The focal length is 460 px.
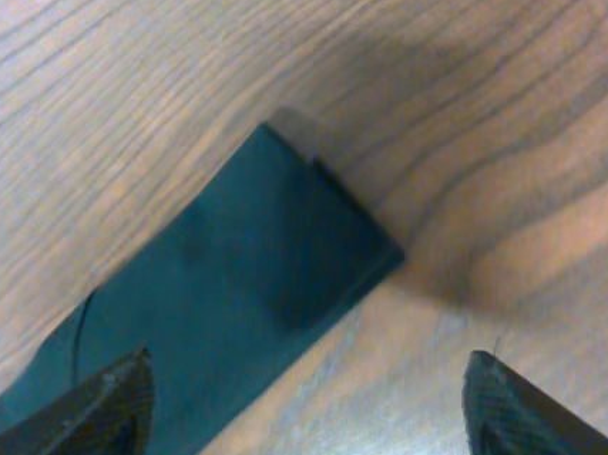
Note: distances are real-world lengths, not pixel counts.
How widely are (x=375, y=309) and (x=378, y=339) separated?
0.010 m

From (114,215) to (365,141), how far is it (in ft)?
0.373

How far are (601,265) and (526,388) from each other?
0.278 ft

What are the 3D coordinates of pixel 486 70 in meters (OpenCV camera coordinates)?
(0.063, -0.055, 0.158)

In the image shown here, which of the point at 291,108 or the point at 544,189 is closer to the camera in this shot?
the point at 544,189

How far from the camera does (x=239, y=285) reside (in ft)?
0.581

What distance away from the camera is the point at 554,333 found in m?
0.142

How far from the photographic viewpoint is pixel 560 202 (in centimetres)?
14.6

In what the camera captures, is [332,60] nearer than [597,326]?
No

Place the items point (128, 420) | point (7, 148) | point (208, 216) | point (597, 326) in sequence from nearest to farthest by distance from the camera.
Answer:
point (128, 420), point (597, 326), point (208, 216), point (7, 148)

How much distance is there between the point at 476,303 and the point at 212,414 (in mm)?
104

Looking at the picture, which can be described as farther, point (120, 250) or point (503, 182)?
point (120, 250)

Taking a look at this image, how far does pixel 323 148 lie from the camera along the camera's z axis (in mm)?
175

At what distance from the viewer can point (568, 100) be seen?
0.148m

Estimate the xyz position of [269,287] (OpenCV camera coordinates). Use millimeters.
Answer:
(-13, 23, 173)

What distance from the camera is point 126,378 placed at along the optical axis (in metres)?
0.081

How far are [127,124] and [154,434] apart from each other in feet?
0.431

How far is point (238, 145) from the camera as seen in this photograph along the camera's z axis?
0.187m

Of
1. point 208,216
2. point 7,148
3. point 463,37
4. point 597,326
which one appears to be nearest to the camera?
point 597,326

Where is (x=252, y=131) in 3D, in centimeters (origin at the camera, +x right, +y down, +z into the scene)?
(-2.1, -3.9, 18.6)

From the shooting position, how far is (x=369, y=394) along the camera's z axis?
15.8 cm

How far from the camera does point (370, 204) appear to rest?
0.545ft

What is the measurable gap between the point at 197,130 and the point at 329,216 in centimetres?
7.0
